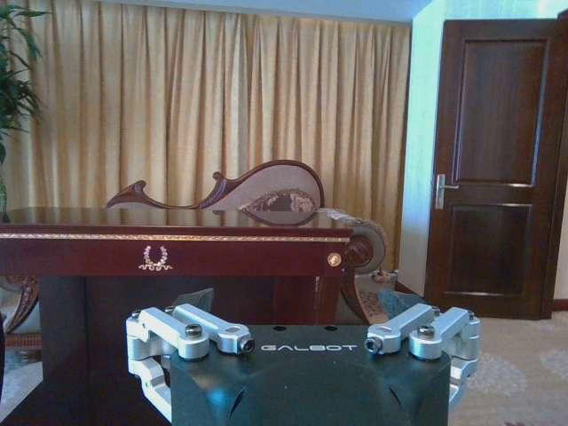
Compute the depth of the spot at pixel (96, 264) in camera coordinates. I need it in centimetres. It's roughly 101.0 cm from the lens.
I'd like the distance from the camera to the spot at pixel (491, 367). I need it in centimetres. Somewhere near 179.4 cm.
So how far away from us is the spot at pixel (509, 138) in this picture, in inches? Its depth is about 91.0 in.
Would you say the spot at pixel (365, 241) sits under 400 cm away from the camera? yes
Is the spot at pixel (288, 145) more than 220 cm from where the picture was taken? yes
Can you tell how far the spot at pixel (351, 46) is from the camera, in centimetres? Roughly 316.4 cm.
